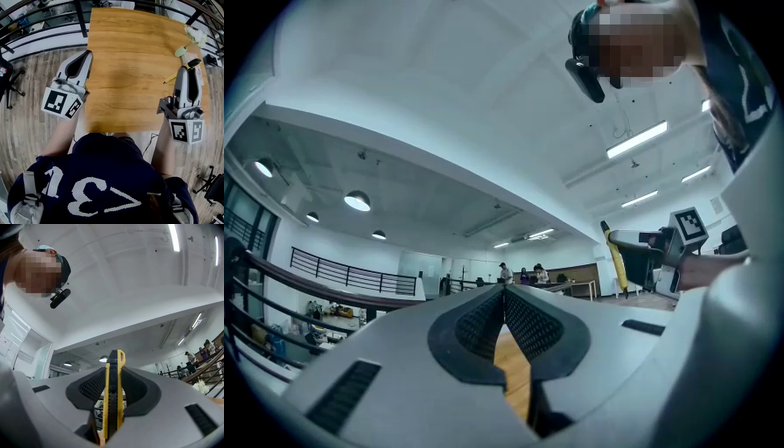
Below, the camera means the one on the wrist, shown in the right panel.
> Estimate the distance between the camera and the yellow knife at column 616, row 258. No need to be exact. Tell me briefly.
Somewhere near 0.2 m.
> Identify the one closer to the camera: the spot at pixel column 539, row 123 or the spot at pixel column 514, row 226. Tell me briefly.
Should be the spot at pixel column 539, row 123.
> How far is the spot at pixel column 539, row 209 from me, looking through this camera? No need to be exact. Tell me briefly.
Approximately 1.9 m.
> Checking: how far is the spot at pixel column 472, row 119 from my camera right now? No need to be exact. Answer in a sentence.
I'd say 1.5 m.
> How far from the camera would you say the spot at pixel column 539, row 216 is? No need to be exact. Tell me briefly.
Somewhere near 2.2 m.
> What is the distance between the spot at pixel column 539, row 216 and the yellow knife at column 616, row 258, measured point to point? No need to be exact. Tell me briefly.
approx 2.0 m
